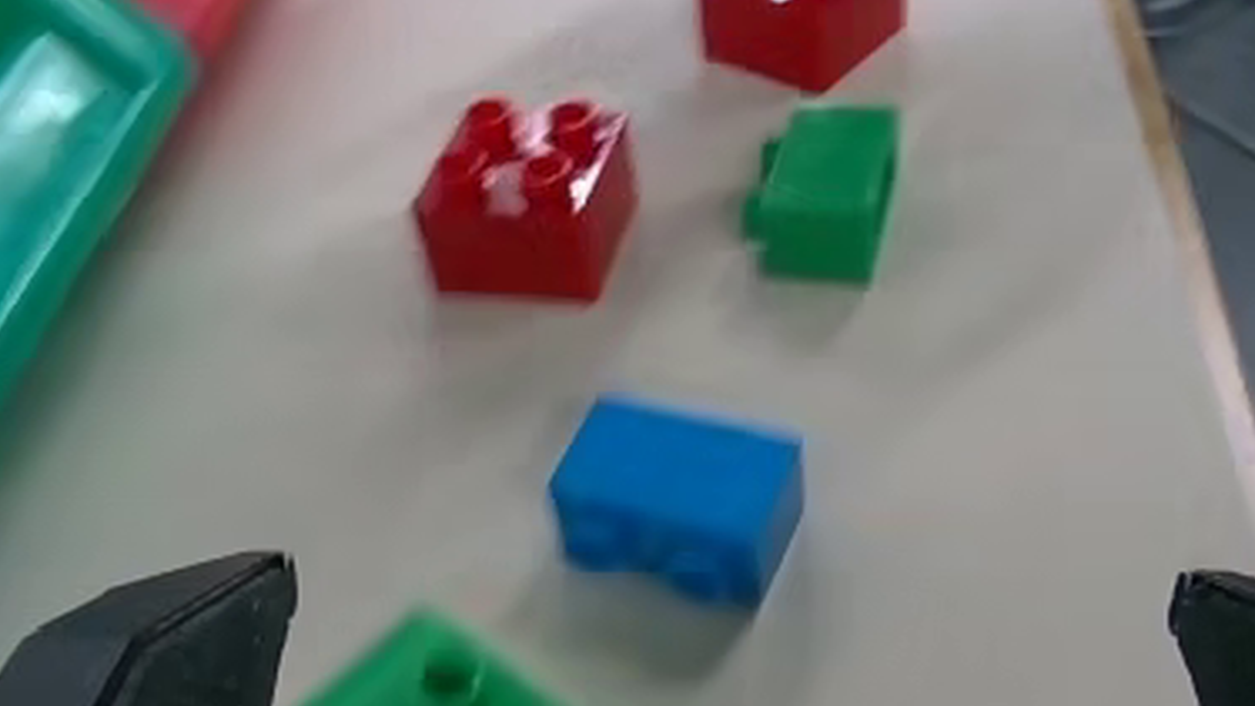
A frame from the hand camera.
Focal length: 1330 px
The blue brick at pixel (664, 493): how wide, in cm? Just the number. 2.4
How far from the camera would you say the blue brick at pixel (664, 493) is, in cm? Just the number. 18.5
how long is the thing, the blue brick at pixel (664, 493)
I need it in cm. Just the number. 3.5
